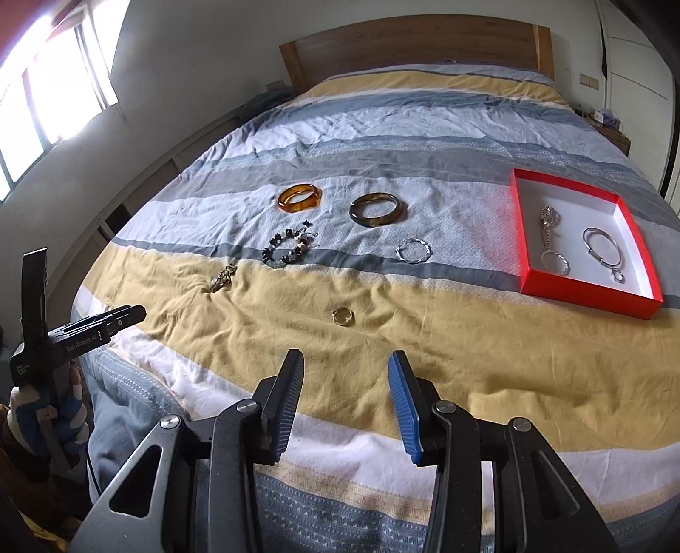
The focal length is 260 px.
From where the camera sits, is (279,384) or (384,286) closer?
(279,384)

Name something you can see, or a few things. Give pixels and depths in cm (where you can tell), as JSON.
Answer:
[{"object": "bed", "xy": [425, 362], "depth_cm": 21.6}, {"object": "red box", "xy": [586, 293]}]

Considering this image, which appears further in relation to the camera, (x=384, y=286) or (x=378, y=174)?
(x=378, y=174)

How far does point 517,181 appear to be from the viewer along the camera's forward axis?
305 mm

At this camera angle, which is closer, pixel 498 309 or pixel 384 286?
pixel 498 309

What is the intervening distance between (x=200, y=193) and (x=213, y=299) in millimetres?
466

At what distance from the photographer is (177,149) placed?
4.177ft

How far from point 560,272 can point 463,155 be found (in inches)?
12.34

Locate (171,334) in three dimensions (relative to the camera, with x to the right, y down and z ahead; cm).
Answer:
(-24.9, 6.3, 31.3)

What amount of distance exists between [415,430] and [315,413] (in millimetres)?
155

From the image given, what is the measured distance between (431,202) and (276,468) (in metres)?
0.367

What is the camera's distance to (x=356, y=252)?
31.9 centimetres

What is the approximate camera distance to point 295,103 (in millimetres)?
1215

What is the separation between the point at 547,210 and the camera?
0.908 ft

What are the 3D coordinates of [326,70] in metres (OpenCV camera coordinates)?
(-0.136, -1.542, 1.362)

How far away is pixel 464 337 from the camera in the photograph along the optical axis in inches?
8.53

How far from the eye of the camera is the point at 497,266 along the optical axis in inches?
9.98

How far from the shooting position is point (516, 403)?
0.168m
